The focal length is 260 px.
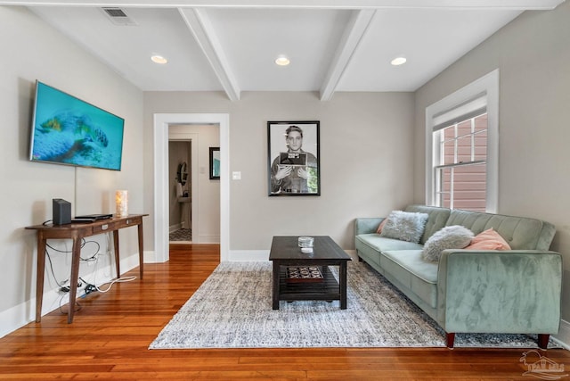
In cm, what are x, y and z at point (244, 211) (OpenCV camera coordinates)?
(-62, 31, 394)

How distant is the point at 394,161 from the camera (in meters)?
3.96

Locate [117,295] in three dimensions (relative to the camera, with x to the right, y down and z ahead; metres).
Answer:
(-1.74, 1.09, 2.68)

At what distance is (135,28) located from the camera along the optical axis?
2.34m

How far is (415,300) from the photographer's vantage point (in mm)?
2156

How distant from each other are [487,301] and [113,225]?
3.22 m

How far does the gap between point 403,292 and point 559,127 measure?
174 cm

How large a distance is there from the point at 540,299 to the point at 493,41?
7.44 ft

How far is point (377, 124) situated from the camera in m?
3.95

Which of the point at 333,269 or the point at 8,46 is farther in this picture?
the point at 333,269

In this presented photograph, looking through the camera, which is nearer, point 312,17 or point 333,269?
point 312,17

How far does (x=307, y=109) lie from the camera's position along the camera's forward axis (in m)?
3.92

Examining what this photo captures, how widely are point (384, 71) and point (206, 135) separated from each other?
11.2 feet

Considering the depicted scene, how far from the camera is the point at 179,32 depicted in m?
2.38

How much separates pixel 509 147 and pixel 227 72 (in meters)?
2.93

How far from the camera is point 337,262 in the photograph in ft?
7.47

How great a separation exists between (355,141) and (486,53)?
5.83 ft

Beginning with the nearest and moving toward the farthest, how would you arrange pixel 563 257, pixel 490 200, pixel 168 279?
1. pixel 563 257
2. pixel 490 200
3. pixel 168 279

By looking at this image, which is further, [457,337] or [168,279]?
[168,279]

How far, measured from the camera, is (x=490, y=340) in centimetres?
184

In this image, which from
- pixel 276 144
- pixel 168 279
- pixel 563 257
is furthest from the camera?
pixel 276 144

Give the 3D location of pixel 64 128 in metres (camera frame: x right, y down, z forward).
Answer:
(-2.02, -0.57, 2.36)

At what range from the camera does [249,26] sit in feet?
7.50
